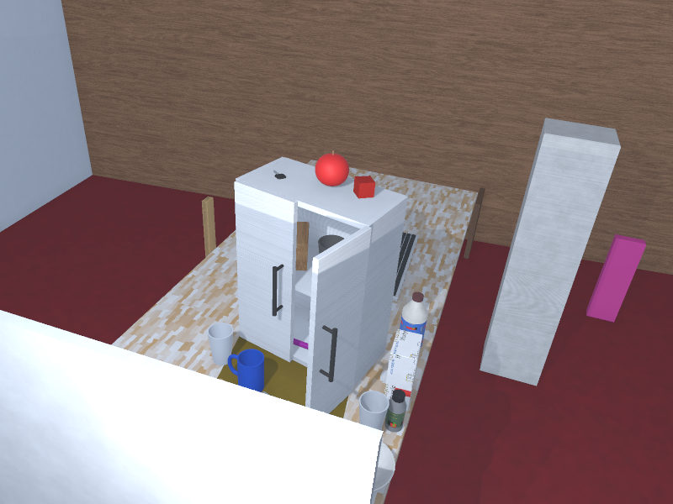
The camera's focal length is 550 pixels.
Depth estimate for the cup at x=373, y=405, please. Report lengths in meters. Return JSON.

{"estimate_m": 1.28}

I want to know how far point x=257, y=213 is from the camera. Report lengths in meters. Return JSON.

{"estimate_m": 1.30}

From the mug at x=249, y=373, how far is point x=257, y=213, in meters? Return JSON.

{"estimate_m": 0.38}

How far is the mug at x=249, y=373 from me, looking through this camera, in meters? Return JSON.

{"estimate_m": 1.32}

Looking at this photo, is point x=535, y=295 farther from the camera than the bottle at x=395, y=412? Return JSON.

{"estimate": true}

Tell me the distance between the camera and the cube at x=364, y=186. Report lengths in meters. Return JSON.

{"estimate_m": 1.25}

